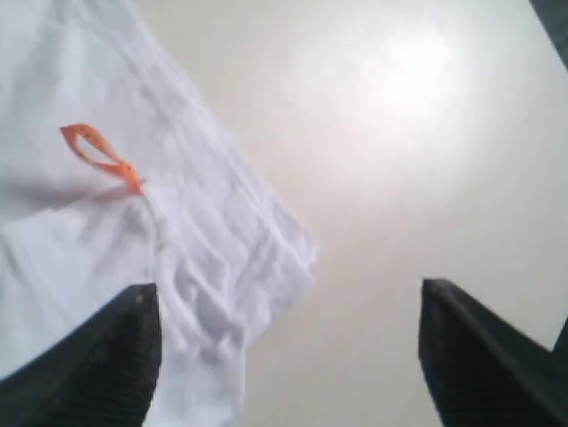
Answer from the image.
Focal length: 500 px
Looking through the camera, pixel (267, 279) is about 333 mm away.
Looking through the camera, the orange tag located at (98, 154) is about 288 mm away.
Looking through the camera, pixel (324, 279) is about 358 mm away.
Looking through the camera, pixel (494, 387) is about 85 mm away.
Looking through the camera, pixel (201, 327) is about 295 mm away.
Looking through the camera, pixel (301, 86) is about 384 mm away.
